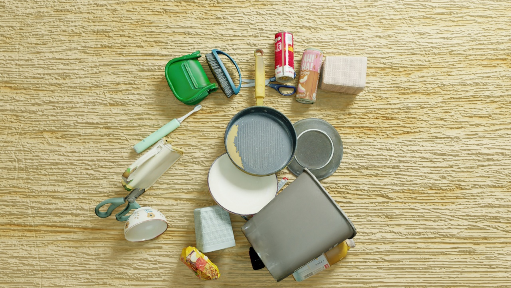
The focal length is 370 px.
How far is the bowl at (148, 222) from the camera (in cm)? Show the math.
Edges: (124, 225), (168, 225)
Physical span ≈ 11.7 cm
Span in pixels = 168 - 124 = 44 px
Distance = focal length * physical span / span in pixels = 370 * 11.7 / 44 = 98.4 cm
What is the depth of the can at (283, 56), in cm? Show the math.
Edges: (284, 31), (285, 82)
Physical span ≈ 14.3 cm
Span in pixels = sqrt((285 - 284)^2 + (82 - 31)^2) = 51 px
Distance = focal length * physical span / span in pixels = 370 * 14.3 / 51 = 103.7 cm
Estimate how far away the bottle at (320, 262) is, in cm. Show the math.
Edges: (294, 279), (354, 242)
Physical span ≈ 19.1 cm
Span in pixels = sqrt((354 - 294)^2 + (279 - 242)^2) = 70 px
Distance = focal length * physical span / span in pixels = 370 * 19.1 / 70 = 101.0 cm
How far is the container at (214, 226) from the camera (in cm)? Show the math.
Edges: (209, 206), (216, 250)
Physical span ≈ 11.9 cm
Span in pixels = sqrt((216 - 209)^2 + (250 - 206)^2) = 45 px
Distance = focal length * physical span / span in pixels = 370 * 11.9 / 45 = 97.8 cm
